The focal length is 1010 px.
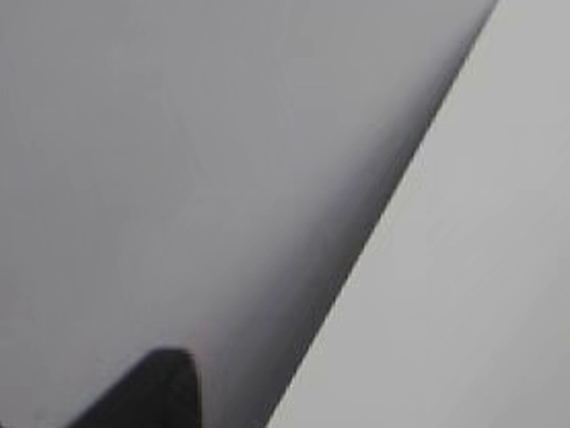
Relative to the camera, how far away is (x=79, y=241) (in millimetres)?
399

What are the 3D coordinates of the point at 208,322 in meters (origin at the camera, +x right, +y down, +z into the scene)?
(-0.033, 0.047, 0.466)

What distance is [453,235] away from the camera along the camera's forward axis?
468mm

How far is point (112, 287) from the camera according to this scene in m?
0.419

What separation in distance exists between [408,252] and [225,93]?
0.370ft

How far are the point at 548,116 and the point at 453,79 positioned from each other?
0.095 m

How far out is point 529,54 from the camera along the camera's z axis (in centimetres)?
53.7

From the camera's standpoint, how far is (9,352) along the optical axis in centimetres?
39.2

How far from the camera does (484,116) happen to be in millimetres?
515

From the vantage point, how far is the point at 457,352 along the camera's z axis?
425 mm

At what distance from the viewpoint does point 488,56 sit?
0.546m

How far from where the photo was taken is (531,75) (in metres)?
0.526

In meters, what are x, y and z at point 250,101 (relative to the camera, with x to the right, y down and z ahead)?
(-0.015, -0.049, 0.449)

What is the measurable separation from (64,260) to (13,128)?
0.196ft

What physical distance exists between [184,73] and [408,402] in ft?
0.528

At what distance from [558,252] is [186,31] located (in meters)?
0.188

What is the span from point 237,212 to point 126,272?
0.062m

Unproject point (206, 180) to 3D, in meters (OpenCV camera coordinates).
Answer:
(-0.033, -0.015, 0.442)
